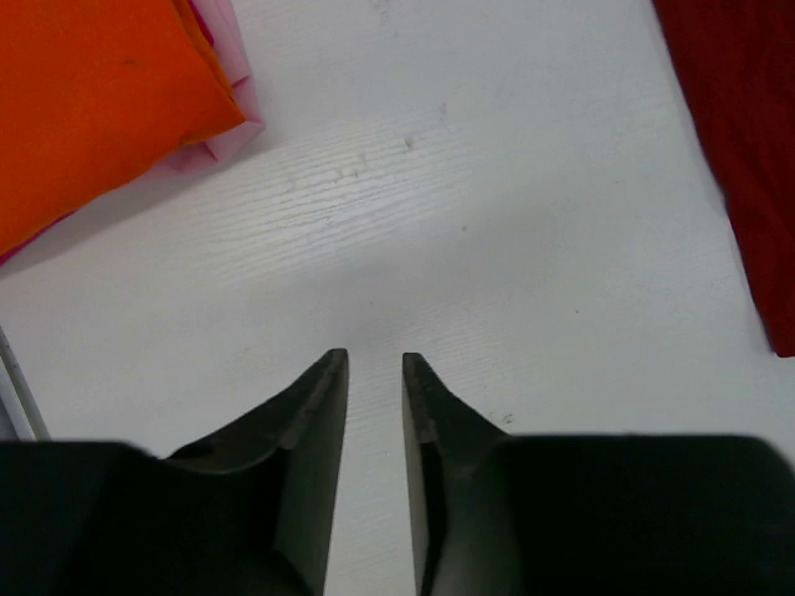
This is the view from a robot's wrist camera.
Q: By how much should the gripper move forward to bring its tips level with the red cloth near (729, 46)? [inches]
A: approximately 9.0in
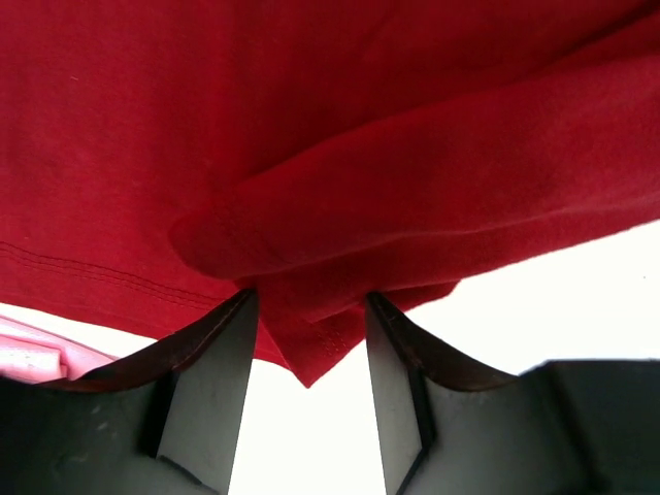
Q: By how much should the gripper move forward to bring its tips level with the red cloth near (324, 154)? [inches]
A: approximately 0.6in
